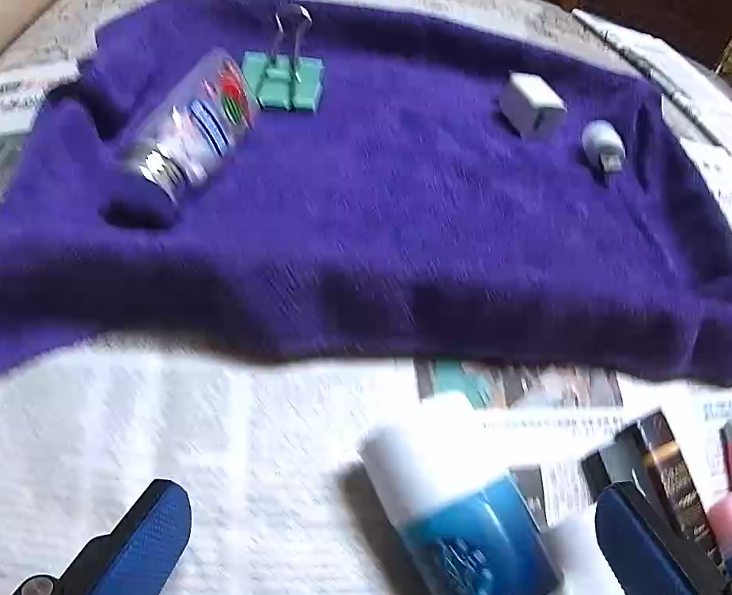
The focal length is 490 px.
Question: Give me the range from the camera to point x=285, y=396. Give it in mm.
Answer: ~151 millimeters

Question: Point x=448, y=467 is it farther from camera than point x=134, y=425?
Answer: no

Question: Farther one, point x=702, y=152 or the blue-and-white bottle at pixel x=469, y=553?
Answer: point x=702, y=152

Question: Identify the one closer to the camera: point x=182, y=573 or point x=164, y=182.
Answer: point x=182, y=573

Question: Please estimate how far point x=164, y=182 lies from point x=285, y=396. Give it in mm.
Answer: ~88 millimeters

